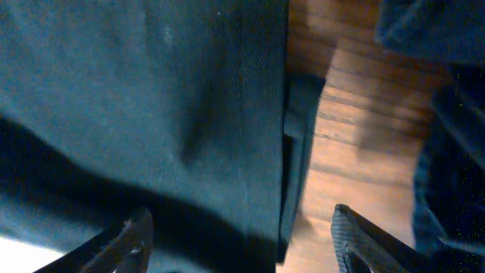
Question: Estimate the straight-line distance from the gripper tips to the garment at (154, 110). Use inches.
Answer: 2.5 inches

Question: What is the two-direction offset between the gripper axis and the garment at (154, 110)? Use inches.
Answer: left 1.5 inches / up 1.4 inches

